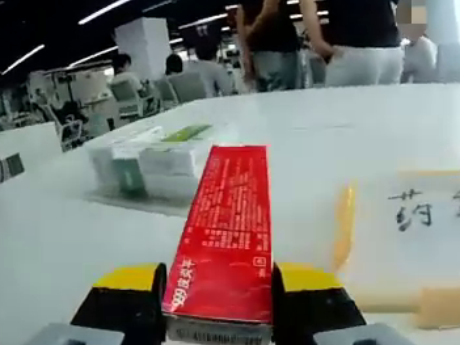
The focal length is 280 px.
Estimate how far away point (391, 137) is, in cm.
31.6
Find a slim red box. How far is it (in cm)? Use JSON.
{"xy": [218, 294], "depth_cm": 8.9}
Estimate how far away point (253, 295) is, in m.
0.09
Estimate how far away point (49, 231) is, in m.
0.25
